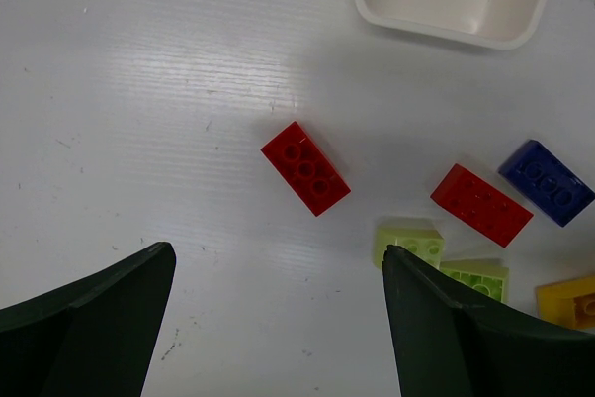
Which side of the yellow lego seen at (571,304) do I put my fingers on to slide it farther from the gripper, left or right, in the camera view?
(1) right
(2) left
(2)
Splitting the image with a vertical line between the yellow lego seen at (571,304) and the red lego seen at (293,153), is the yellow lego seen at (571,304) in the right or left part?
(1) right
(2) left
(1)
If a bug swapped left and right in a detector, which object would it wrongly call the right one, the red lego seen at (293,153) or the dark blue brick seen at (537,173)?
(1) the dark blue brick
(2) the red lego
(2)
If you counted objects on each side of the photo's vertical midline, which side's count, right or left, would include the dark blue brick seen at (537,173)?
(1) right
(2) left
(1)
